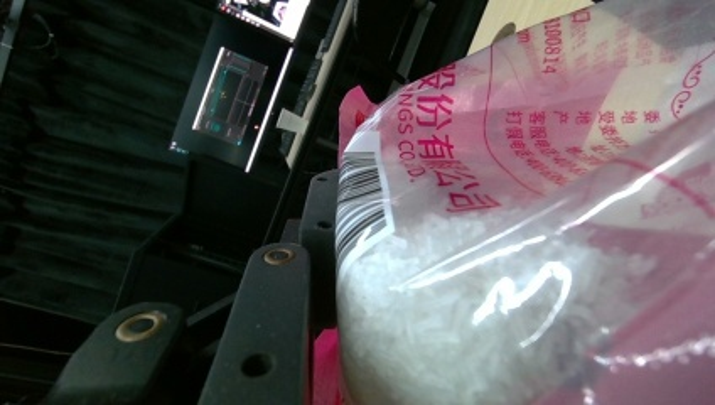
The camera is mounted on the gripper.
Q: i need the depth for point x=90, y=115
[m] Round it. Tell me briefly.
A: The range from the camera to point x=90, y=115 is 2.0 m.
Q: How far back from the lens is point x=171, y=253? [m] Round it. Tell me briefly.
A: The depth of point x=171, y=253 is 1.6 m.
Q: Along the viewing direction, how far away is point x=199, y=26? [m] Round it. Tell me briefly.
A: The picture puts point x=199, y=26 at a depth of 2.1 m.
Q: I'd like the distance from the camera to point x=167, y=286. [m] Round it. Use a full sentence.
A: The estimated depth of point x=167, y=286 from the camera is 1.6 m.
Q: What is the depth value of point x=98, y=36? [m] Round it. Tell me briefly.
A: Point x=98, y=36 sits 2.0 m from the camera.
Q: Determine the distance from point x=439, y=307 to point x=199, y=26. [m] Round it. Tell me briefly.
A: The distance of point x=439, y=307 from point x=199, y=26 is about 2.4 m.
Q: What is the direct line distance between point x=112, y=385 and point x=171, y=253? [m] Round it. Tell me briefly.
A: The Euclidean distance from point x=112, y=385 to point x=171, y=253 measures 1.8 m.
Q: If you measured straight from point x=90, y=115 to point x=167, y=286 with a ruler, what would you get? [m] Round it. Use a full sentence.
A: The vector from point x=90, y=115 to point x=167, y=286 has a length of 1.2 m.
